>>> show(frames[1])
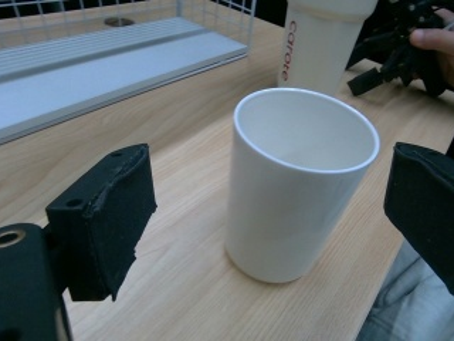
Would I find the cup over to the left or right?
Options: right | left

right

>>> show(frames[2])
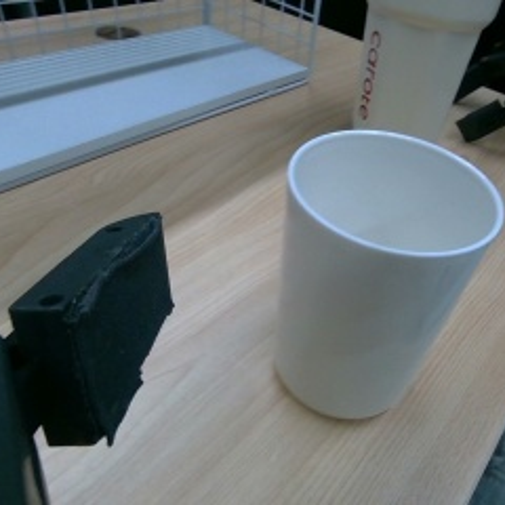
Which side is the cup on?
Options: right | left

right

